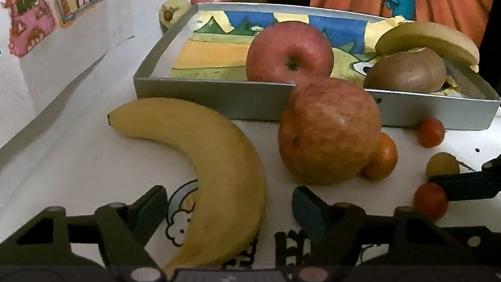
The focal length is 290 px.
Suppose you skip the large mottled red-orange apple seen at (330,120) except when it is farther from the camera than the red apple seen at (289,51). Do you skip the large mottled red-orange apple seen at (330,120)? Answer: Yes
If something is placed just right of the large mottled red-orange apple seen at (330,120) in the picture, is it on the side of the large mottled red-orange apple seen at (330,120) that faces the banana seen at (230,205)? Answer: No
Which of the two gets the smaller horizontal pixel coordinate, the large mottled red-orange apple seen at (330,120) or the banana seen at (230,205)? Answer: The banana
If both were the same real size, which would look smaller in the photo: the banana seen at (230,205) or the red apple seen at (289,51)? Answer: The red apple
